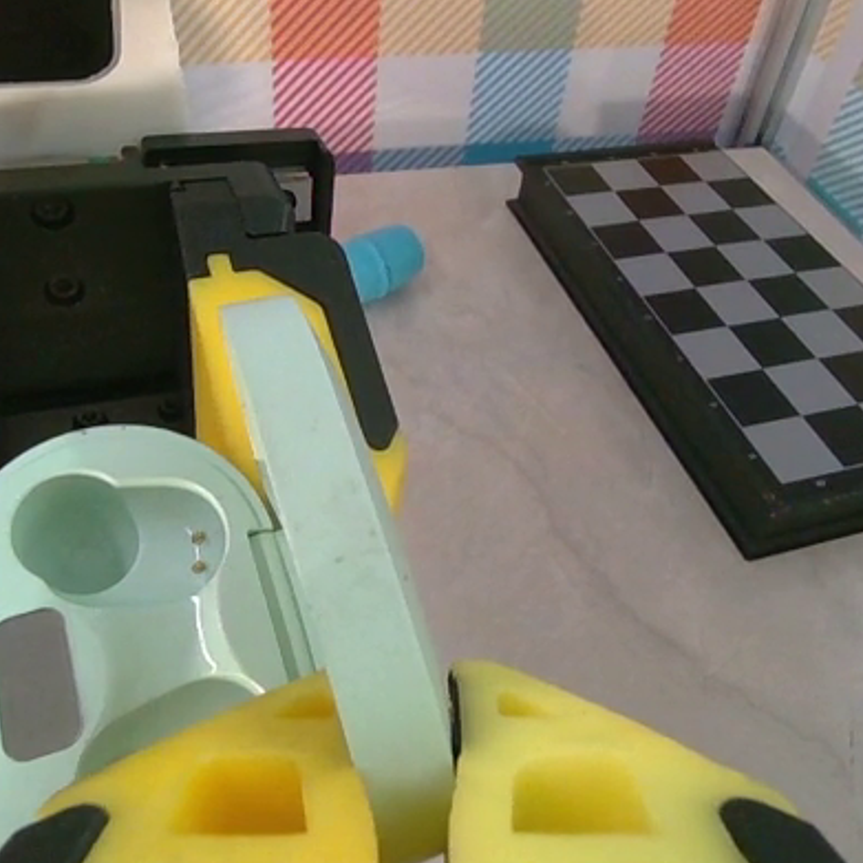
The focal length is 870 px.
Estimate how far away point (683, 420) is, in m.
0.513
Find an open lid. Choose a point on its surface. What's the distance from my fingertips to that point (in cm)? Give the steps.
Where the fingertips would meet: at (411, 714), depth ≈ 9.3 cm
Open lid: at (343, 517), depth ≈ 7.3 cm
Forward = object depth − fingertip depth = 7.3 − 9.3 = -2.0 cm
Right of the fingertips ≈ -0.6 cm
Down from the fingertips ≈ -2.4 cm
Straight-line distance = √(forward² + right² + down²) = √((-2.0)² + (-0.6)² + (-2.4)²) = 3.2 cm
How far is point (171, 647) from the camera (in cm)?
9.8
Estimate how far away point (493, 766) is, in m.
0.069
